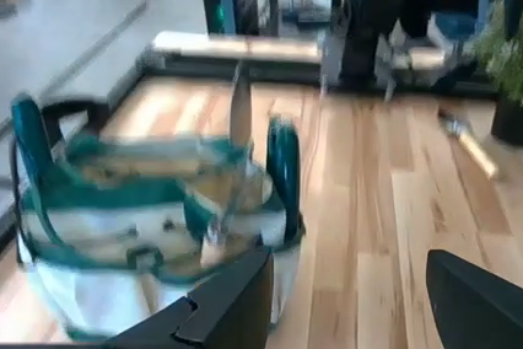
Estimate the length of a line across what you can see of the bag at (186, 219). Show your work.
Physical size ≈ 20.9 cm
Endpoints: (16, 219), (301, 219)
Size in the image = 301 - 16 = 285 px
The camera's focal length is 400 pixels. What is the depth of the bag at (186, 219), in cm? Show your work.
Depth = focal length * physical size / size in the image = 400 * 20.9 / 285 = 29.3 cm
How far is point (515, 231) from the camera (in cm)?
45.2
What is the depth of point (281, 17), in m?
2.64
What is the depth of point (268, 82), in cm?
68.2
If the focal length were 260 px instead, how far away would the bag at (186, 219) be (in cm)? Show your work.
Depth = focal length * physical size / size in the image = 260 * 20.9 / 285 = 19.1 cm
